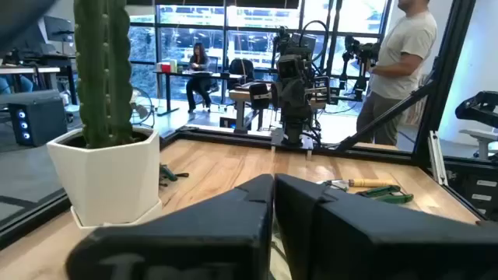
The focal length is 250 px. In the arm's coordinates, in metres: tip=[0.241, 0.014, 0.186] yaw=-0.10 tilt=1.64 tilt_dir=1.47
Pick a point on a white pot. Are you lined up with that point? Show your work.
White pot: pixel (107, 175)
Going straight down, the gripper lands: below the image
Offset right in the image: about -0.193 m
Offset up in the image: about 0.206 m
Image right, in the arm's axes = (cos(yaw), sin(yaw)) = (cos(-0.10), sin(-0.10)) = (0.995, -0.100)
Image up, in the arm's axes = (-sin(yaw), cos(yaw)) = (0.100, 0.995)
Move = offset right * image right + offset up * image up = -0.193 * (0.995, -0.100) + 0.206 * (0.100, 0.995) = (-0.171, 0.224) m
Goal = tip + move = (0.241, 0.014) + (-0.171, 0.224) = (0.070, 0.238) m
Distance to move = sqrt((-0.171)^2 + 0.224^2) = 0.282 m
Lined up (within 0.02 m)? 0.282 >= 0.02, so no
